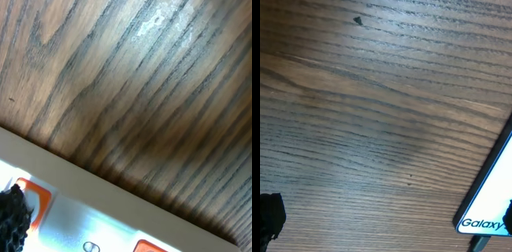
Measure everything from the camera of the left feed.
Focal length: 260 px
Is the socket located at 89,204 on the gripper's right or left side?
Left.
